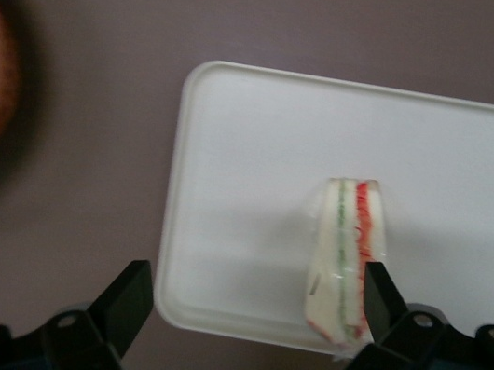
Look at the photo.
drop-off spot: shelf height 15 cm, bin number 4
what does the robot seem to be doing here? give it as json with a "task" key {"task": "picking up or placing a wrapped sandwich on a white tray"}
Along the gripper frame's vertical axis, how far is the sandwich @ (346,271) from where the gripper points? Estimate: 98 millimeters down.
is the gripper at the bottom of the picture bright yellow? no, it's black
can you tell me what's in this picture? a wrapped sandwich sits on a white tray on a brownish-grey surface, with black gripper fingers at the bottom and part of a round reddish-brown thing at the left edge.
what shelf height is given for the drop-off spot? the shelf height given is 15 cm.
